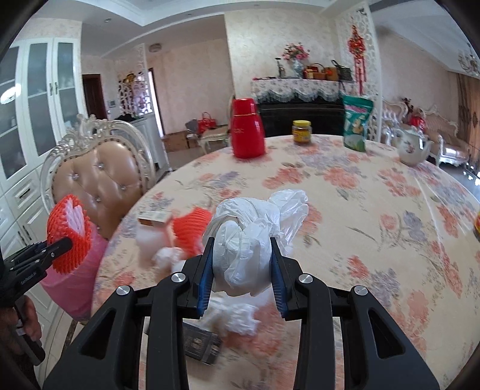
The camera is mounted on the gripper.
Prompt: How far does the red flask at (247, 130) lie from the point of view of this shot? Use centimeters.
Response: 66.7 cm

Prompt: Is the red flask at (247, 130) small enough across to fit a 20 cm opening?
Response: yes

